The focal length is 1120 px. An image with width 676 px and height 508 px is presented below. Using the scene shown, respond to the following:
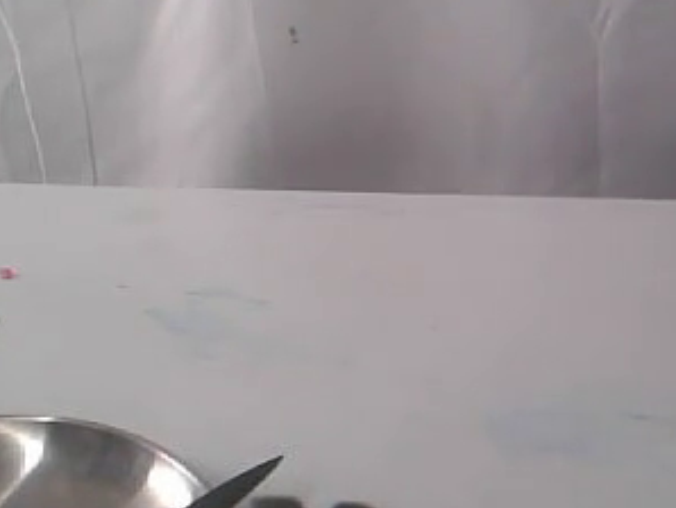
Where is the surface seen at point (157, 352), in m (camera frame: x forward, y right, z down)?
(0.582, -0.094, 0.052)

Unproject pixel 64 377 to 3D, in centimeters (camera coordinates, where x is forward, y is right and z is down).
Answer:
(56.6, -13.9, 6.3)

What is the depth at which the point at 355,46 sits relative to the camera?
0.732m

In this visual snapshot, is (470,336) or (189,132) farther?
(189,132)

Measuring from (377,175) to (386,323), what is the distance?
0.669 ft

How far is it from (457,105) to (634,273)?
181mm

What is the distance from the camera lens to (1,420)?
49.2 cm

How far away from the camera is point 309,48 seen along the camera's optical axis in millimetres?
743

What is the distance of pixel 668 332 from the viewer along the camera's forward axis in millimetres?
546

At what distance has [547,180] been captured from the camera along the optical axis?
28.95 inches

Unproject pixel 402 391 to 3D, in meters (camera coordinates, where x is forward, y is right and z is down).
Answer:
(0.520, 0.030, 0.064)

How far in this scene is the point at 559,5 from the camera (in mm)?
681

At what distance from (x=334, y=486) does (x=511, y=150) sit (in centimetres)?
64.2

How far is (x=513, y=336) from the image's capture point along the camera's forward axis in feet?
1.828

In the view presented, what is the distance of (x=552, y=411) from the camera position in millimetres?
491

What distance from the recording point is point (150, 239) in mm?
732

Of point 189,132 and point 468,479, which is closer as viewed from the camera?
point 468,479

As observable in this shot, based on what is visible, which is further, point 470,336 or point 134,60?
point 134,60

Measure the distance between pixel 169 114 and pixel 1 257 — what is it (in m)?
0.159

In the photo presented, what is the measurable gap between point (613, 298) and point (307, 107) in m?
0.272

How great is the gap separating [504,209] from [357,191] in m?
0.115
